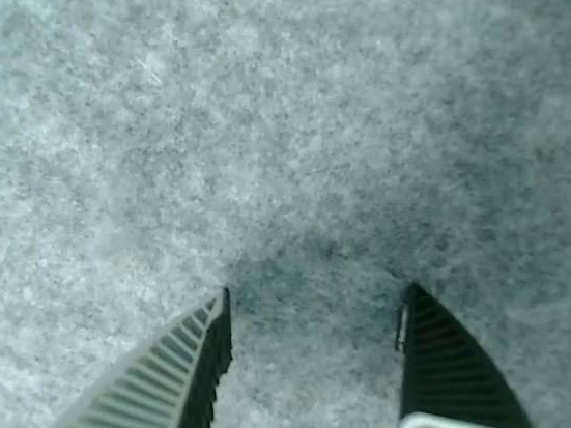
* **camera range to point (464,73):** 10.8 centimeters.
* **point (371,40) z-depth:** 10.7 centimeters.
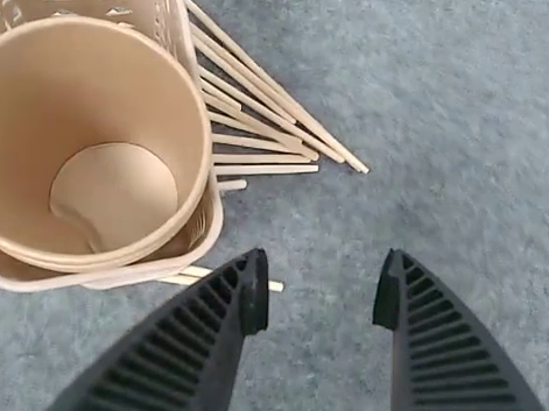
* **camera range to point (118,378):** 9.3 centimeters.
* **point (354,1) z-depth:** 39.0 centimeters.
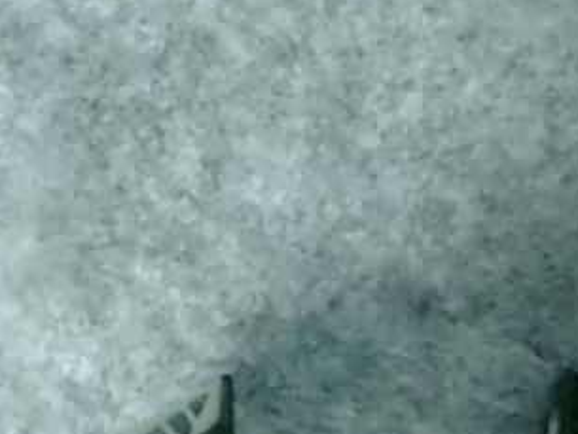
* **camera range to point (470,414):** 12.2 centimeters.
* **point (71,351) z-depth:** 12.3 centimeters.
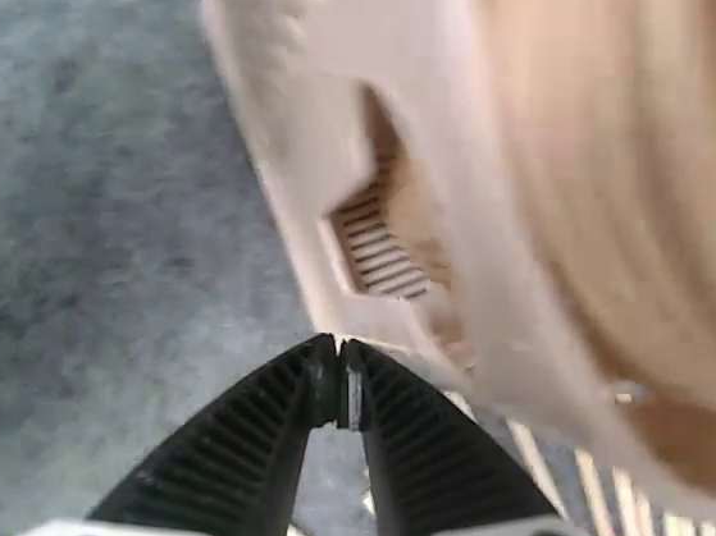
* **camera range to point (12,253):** 19.3 centimeters.
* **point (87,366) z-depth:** 19.6 centimeters.
